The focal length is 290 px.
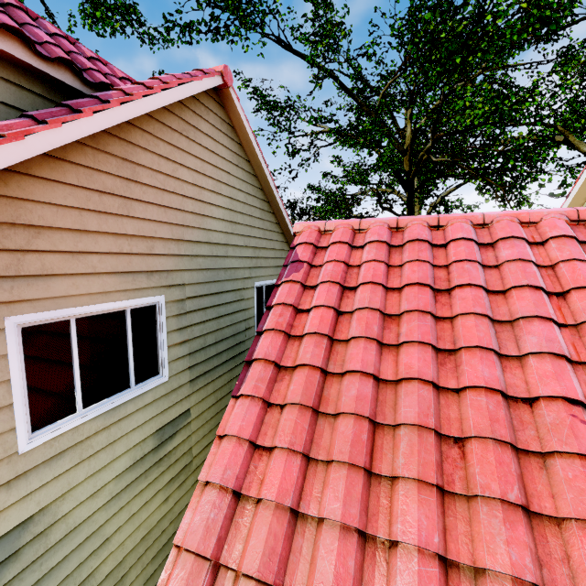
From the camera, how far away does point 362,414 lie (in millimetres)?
2742

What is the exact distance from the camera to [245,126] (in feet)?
20.6

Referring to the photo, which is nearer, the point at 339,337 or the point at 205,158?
the point at 339,337

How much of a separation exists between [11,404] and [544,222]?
6.42 metres

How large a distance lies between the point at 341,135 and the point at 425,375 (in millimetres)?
16166

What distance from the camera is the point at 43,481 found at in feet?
10.3

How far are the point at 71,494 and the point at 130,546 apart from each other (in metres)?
1.52

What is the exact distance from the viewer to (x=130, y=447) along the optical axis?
4160mm

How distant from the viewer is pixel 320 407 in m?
2.96

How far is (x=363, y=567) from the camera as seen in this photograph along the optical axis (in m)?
2.13

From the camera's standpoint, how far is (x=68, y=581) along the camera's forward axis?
3438 millimetres

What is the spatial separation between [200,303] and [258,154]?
150 inches

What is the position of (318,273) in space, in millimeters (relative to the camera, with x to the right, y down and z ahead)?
(367, -287, 4266)

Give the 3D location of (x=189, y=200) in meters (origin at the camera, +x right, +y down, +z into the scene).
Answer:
(-1.80, -1.61, 5.13)

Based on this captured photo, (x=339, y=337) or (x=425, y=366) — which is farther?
(x=339, y=337)

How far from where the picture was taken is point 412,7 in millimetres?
12180

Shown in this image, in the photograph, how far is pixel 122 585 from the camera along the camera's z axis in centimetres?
412

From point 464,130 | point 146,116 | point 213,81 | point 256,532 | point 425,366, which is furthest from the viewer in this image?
point 464,130

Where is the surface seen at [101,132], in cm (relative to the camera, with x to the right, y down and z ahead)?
(-237, -198, 361)

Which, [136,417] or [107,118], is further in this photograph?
[136,417]

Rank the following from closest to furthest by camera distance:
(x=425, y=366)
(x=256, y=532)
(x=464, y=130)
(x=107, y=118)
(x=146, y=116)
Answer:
1. (x=256, y=532)
2. (x=425, y=366)
3. (x=107, y=118)
4. (x=146, y=116)
5. (x=464, y=130)

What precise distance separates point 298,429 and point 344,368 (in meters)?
0.78

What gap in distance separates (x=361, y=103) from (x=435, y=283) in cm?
1741
